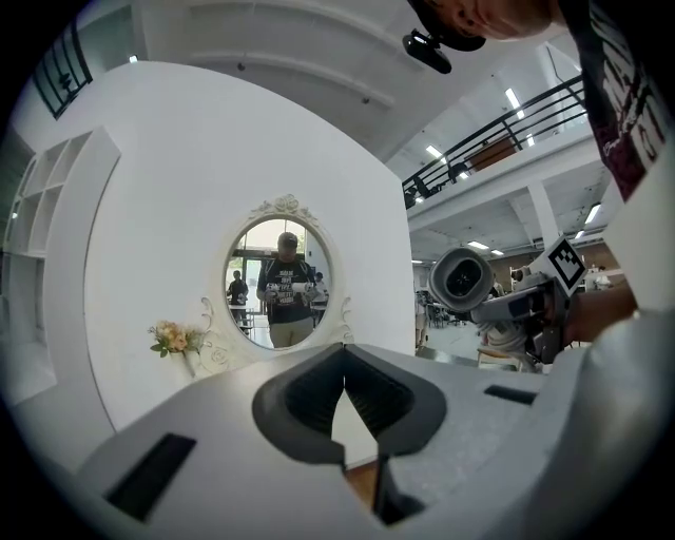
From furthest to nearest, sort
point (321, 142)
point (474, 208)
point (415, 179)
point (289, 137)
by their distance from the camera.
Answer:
point (415, 179) > point (474, 208) > point (321, 142) > point (289, 137)

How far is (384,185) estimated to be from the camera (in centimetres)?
100.4

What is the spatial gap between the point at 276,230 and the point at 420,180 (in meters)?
4.169

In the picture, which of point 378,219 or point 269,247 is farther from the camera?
point 378,219

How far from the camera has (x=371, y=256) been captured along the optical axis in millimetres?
844

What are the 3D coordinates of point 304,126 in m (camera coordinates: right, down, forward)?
(-0.220, -0.892, 0.786)

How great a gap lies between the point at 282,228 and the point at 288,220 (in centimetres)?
4.4

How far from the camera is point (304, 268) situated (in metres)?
0.697

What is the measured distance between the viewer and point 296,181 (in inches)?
27.65

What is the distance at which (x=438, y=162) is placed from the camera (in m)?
3.054

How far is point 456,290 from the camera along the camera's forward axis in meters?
0.154

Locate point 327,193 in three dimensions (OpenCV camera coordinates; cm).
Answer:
(-6.1, -38.5, 77.1)

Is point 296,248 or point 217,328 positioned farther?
point 296,248

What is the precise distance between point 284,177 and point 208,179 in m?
0.347

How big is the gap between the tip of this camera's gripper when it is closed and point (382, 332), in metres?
0.794

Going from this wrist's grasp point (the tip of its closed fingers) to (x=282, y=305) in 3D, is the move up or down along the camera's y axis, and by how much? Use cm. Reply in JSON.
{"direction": "down", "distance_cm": 10.5}

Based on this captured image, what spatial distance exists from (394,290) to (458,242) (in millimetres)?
4736

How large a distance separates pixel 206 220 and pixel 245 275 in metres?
0.276

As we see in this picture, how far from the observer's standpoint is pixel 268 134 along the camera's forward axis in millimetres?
670

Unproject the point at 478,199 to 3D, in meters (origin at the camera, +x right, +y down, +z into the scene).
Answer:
(2.415, -1.190, 2.112)

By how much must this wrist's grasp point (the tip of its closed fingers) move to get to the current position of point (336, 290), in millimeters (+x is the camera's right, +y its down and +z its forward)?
(-19, 50, 609)

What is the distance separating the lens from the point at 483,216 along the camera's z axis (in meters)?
2.599

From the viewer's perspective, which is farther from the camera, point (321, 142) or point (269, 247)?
point (321, 142)

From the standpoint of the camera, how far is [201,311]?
0.472 meters

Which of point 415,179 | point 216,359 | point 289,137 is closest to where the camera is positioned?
point 216,359

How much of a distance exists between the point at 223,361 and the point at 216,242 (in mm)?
465

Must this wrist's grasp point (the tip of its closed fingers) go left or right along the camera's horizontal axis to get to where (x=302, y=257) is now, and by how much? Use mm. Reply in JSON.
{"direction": "left", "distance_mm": 174}
